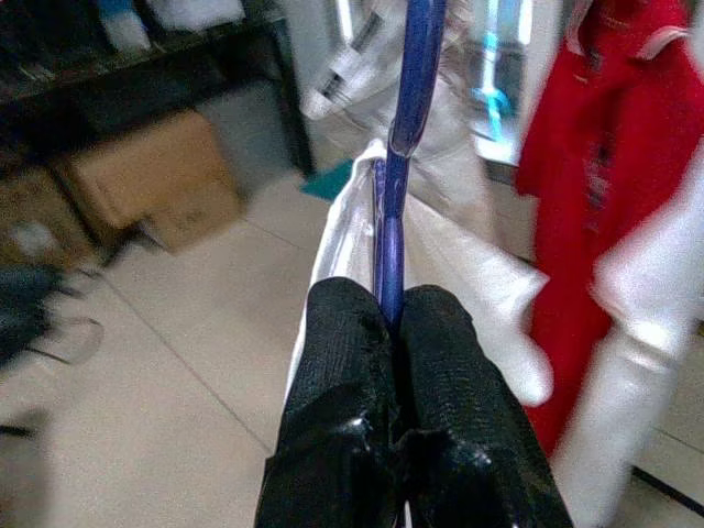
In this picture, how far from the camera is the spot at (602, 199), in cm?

47.7 cm

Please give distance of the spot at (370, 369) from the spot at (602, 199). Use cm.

49.7 cm

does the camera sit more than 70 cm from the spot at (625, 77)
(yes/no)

no

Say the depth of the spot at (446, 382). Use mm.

65 mm

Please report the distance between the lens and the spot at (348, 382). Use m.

0.062 m

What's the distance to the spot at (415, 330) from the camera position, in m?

0.079 m

